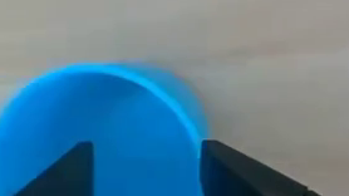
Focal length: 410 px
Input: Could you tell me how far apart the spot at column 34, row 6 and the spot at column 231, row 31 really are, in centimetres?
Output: about 11.5 cm
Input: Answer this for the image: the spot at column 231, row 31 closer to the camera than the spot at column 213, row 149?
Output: no
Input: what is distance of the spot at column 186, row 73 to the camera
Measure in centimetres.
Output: about 22.9 cm
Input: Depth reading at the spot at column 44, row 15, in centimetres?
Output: about 23.4 cm
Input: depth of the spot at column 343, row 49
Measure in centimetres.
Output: about 21.8 cm
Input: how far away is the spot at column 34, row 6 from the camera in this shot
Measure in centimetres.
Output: about 23.4 cm
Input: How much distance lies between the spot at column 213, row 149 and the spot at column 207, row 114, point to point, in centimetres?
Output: about 12.8 cm
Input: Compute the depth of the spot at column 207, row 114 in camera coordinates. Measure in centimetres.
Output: about 23.0 cm
